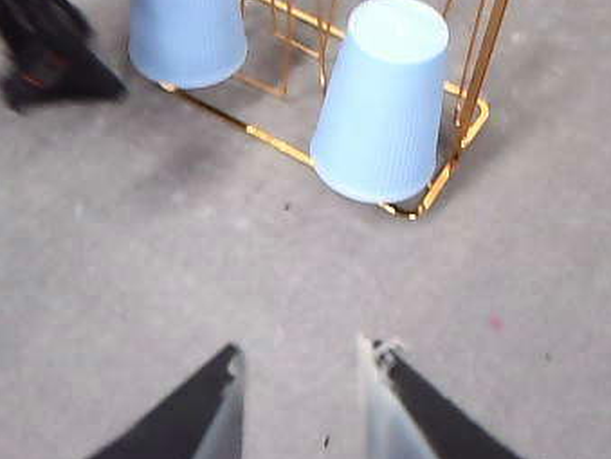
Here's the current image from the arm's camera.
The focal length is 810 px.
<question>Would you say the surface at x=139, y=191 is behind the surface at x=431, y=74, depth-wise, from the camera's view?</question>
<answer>Yes.</answer>
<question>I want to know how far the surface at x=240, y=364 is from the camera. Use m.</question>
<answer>About 0.12 metres.</answer>
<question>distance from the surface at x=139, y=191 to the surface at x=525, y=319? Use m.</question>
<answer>About 0.27 metres.</answer>
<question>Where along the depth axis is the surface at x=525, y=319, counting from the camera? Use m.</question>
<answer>About 0.51 metres.</answer>
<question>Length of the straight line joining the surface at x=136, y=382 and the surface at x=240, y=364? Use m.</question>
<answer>About 0.37 metres.</answer>
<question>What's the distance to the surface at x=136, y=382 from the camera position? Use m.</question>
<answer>About 0.48 metres.</answer>
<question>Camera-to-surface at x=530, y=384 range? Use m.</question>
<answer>About 0.49 metres.</answer>
